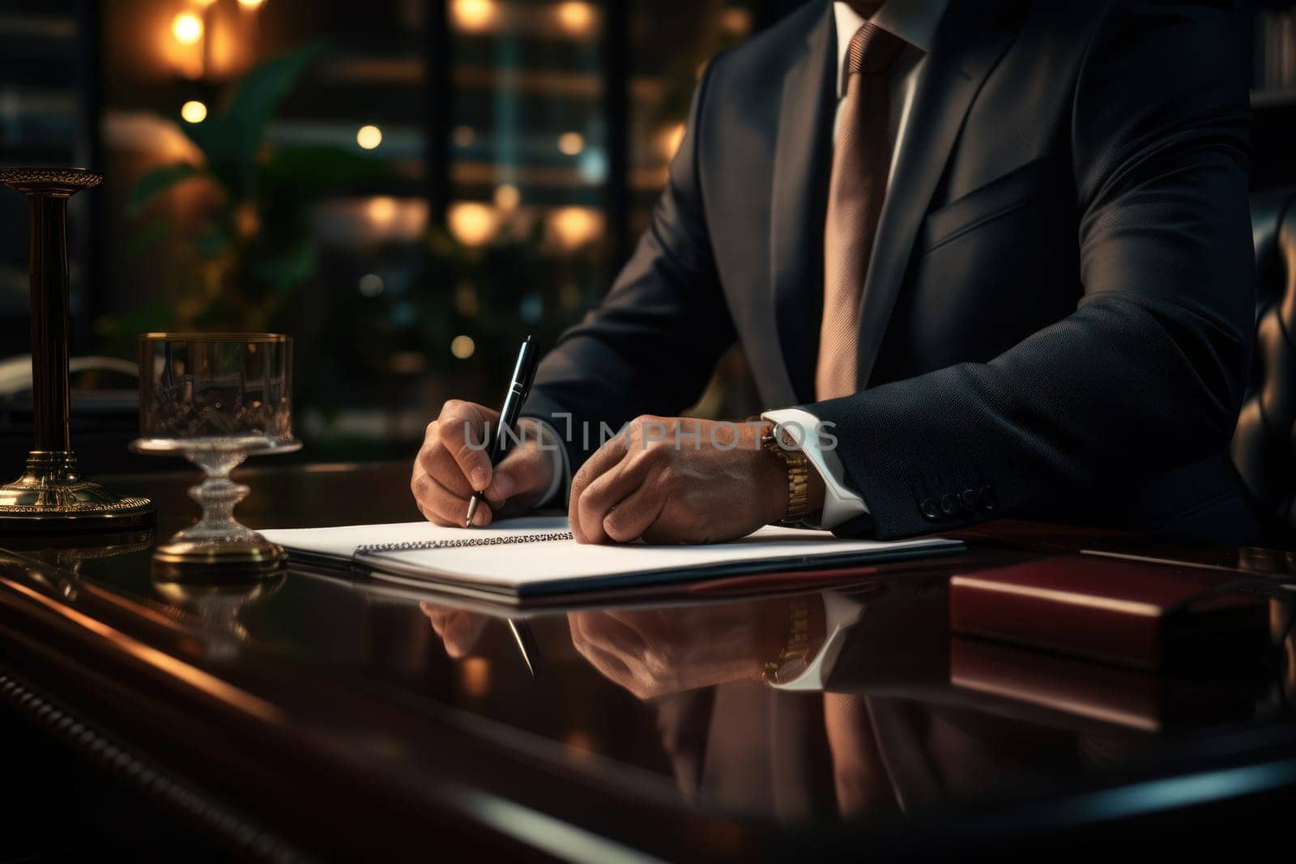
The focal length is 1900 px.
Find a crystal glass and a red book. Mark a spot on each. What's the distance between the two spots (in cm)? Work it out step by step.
Crystal glass: pixel (217, 429), depth ≈ 107.1 cm
Red book: pixel (1114, 610), depth ≈ 85.3 cm
Gap across the image ≈ 46.0 cm
Depth gap = 107.1 - 85.3 = 21.8 cm
Total distance = sqrt(gap across the image^2 + depth gap^2) = sqrt(46.0^2 + 21.8^2) = 50.9 cm
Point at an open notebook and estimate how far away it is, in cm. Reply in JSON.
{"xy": [573, 563], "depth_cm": 105.5}
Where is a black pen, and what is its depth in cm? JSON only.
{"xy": [509, 414], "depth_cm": 130.9}
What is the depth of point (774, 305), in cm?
172.6
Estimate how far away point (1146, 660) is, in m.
0.843
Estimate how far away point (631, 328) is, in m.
1.818
